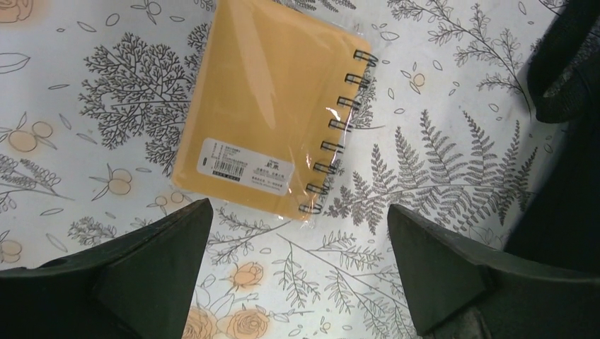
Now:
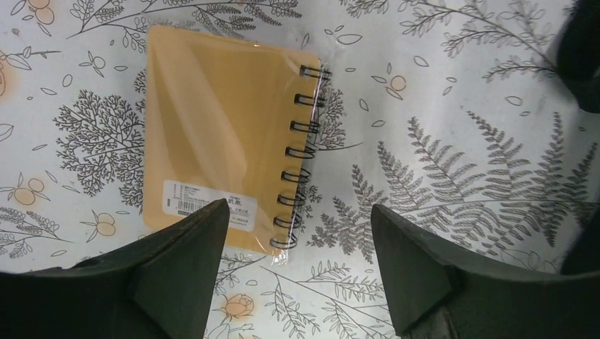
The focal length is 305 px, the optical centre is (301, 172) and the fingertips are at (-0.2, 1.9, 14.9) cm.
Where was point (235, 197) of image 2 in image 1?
[274, 161]
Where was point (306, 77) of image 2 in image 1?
[357, 59]
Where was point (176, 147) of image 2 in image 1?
[226, 106]
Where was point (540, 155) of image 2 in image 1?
[504, 152]
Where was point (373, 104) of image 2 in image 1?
[398, 94]
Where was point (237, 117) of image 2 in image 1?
[292, 85]
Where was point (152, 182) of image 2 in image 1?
[191, 139]
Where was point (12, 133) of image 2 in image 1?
[26, 65]
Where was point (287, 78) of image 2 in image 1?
[342, 57]
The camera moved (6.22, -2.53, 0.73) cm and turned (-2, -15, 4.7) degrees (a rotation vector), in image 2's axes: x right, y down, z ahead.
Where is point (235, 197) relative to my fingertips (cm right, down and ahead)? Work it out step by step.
In image 1: (274, 161)
Lens distortion: small
Without the rotation = (274, 161) rotated by (2, 15, -4.7) degrees = (353, 149)
Parallax in x = 353 - 235 = 118 px
Pixels from centre = 353 - 301 = 52 px
Depth = (focal length * move right - pixels from centre * move ahead) / parallax = (305 * 6.22 - 52 * 0.73) / 118 = (1897.1 - 37.96) / 118 = 1859.14 / 118 = 15.8 cm
Right of the camera = (x - centre x) * depth / focal length = (235 - 301) * 15.8 / 305 = -3.4 cm
Down from the camera = (y - centre y) * depth / focal length = (197 - 172) * 15.8 / 305 = 1.3 cm
Offset = (right, down, depth) - fingertips = (-3.4, 1.3, 15.8) - (-0.2, 1.9, 14.9) = (-3.2, -0.6, 0.9) cm
Between the fingers? maybe
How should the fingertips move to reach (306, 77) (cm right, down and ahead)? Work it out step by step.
In image 1: (357, 59)
Lens distortion: small
Without the rotation = (357, 59) rotated by (2, 15, -4.7) degrees = (436, 28)
Parallax in x = 436 - 306 = 130 px
Pixels from centre = 436 - 301 = 135 px
Depth = (focal length * move right - pixels from centre * move ahead) / parallax = (305 * 6.22 - 135 * 0.73) / 130 = (1897.1 - 98.55) / 130 = 1798.55 / 130 = 13.8 cm
Right of the camera = (x - centre x) * depth / focal length = (306 - 301) * 13.8 / 305 = 0.2 cm
Down from the camera = (y - centre y) * depth / focal length = (77 - 172) * 13.8 / 305 = -4.3 cm
Offset = (right, down, depth) - fingertips = (0.2, -4.3, 13.8) - (-0.2, 1.9, 14.9) = (0.4, -6.2, -1.1) cm
Between the fingers? no
